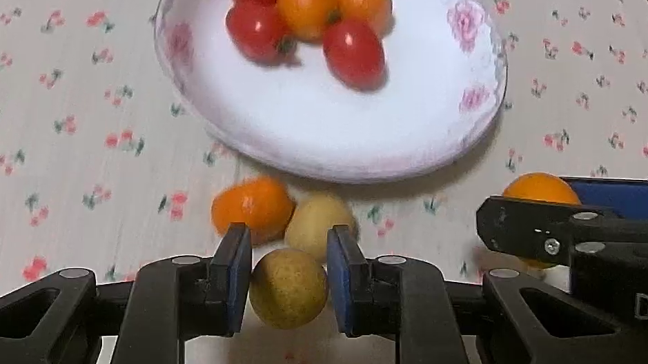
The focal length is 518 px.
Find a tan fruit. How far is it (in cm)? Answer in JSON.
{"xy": [288, 286], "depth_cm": 14.6}
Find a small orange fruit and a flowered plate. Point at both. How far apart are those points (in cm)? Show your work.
Small orange fruit: at (251, 207), depth ≈ 20.7 cm
Flowered plate: at (431, 129), depth ≈ 26.0 cm
Gap across the image ≈ 9.3 cm
Depth gap = 26.0 − 20.7 = 5.3 cm
Distance = √(gap across the image² + depth gap²) = √(9.3² + 5.3²) = 10.7 cm
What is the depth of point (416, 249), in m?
0.23
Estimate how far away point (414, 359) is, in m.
0.07
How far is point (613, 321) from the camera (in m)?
0.07
